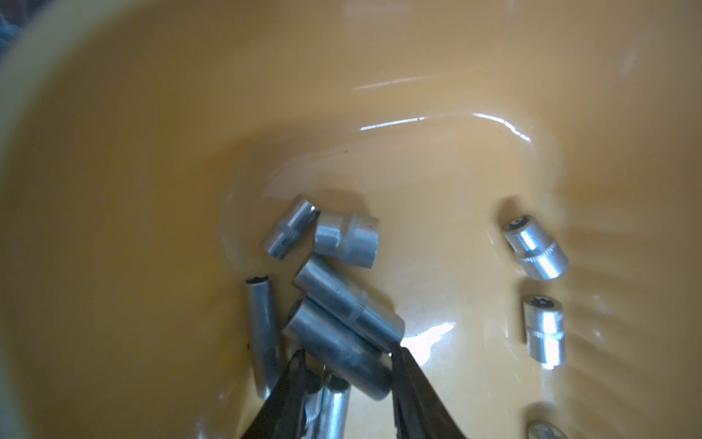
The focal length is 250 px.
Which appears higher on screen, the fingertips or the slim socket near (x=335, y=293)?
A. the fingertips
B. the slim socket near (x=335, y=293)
B

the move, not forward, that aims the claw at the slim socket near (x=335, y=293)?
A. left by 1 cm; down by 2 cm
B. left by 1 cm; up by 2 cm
B

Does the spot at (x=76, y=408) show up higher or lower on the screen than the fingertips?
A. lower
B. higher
A

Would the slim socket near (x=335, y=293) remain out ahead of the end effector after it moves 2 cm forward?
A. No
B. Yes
A

